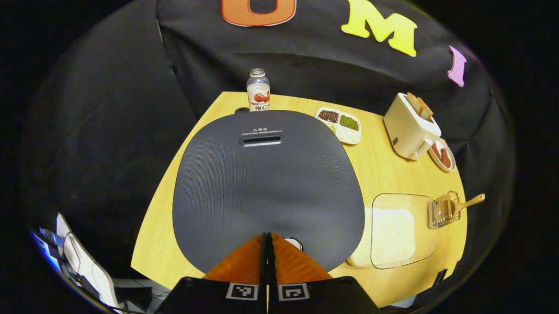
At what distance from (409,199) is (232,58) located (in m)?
0.792

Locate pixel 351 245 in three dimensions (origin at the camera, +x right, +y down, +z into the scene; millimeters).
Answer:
(73, 98, 134)

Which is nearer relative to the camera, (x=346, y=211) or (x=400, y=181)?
(x=346, y=211)

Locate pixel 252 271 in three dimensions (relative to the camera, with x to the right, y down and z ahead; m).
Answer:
(-0.016, 0.079, 0.078)

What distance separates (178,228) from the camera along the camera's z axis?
0.133 meters

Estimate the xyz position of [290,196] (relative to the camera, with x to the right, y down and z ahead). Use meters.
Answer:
(0.011, 0.045, 0.163)

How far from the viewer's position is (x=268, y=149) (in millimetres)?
194

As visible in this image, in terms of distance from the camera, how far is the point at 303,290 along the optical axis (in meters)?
0.055

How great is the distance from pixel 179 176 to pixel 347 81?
0.688m

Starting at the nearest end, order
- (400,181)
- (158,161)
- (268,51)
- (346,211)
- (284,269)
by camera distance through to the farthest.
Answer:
(284,269)
(346,211)
(400,181)
(268,51)
(158,161)

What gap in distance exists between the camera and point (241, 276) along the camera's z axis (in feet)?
0.239

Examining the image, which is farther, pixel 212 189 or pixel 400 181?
pixel 400 181

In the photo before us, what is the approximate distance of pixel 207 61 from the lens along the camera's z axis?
1.768ft

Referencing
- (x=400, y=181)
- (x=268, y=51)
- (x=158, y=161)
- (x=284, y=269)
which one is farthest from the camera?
(x=158, y=161)

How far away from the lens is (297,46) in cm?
48.8

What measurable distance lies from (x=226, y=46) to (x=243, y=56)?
3.50 inches

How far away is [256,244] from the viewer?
11.7 centimetres

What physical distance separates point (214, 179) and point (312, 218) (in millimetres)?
112

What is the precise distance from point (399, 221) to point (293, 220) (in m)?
0.327

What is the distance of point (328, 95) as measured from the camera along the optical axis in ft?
2.135

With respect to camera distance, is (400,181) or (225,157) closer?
(225,157)

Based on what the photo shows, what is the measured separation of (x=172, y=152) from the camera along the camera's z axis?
70.3cm

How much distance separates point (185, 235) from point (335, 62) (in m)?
0.713
